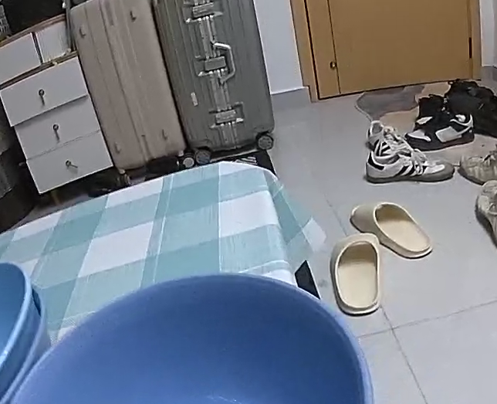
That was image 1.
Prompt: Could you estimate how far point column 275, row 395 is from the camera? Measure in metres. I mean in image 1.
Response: Roughly 0.24 m.

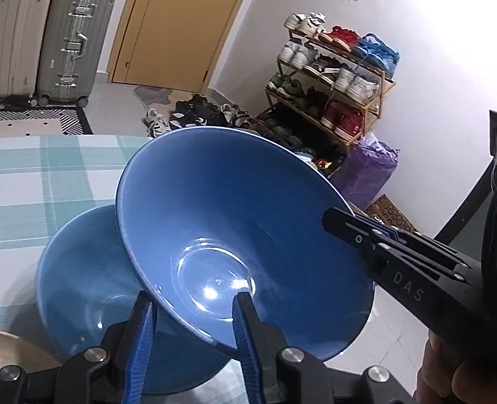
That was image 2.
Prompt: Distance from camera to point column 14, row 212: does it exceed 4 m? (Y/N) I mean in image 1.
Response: N

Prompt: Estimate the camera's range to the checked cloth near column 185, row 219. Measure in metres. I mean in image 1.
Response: Close to 0.54 m.

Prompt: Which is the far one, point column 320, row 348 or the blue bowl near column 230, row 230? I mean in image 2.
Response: The blue bowl near column 230, row 230 is further.

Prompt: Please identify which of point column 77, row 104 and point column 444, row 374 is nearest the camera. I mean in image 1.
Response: Looks like point column 444, row 374.

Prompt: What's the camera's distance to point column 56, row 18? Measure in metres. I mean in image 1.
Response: The camera is 1.84 m from point column 56, row 18.

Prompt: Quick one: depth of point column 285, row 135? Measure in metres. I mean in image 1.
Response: Approximately 2.31 m.

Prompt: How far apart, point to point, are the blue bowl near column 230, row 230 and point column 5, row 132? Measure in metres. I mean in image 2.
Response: I get 1.63 m.

